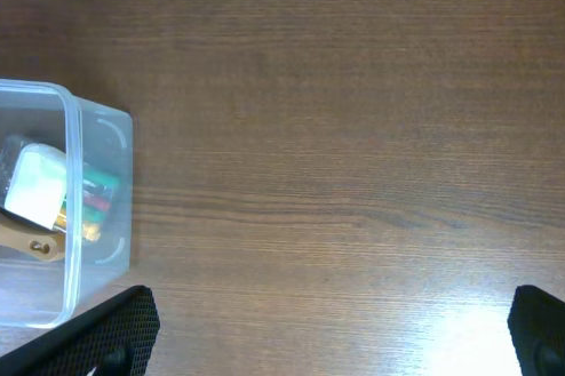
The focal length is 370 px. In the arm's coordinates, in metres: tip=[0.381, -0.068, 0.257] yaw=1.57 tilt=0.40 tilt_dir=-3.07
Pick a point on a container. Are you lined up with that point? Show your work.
Container: pixel (25, 290)
Where the gripper would land: (337, 197)
Gap right in the image ~ -0.323 m
Gap up in the image ~ -0.102 m
Image right, in the arm's axes = (cos(yaw), sin(yaw)) = (cos(1.57), sin(1.57)) = (0.001, 1.000)
Image up, in the arm's axes = (-sin(yaw), cos(yaw)) = (-1.000, 0.001)
Move = gap right * image right + gap up * image up = -0.323 * (0.001, 1.000) + (-0.102) * (-1.000, 0.001) = (0.102, -0.323) m
New position = tip + move = (0.381, -0.068) + (0.102, -0.323) = (0.483, -0.391) m
Length of the move = sqrt(0.102**2 + (-0.323)**2) = 0.339 m
Lined up (within 0.02 m)? 0.339 >= 0.02, so no
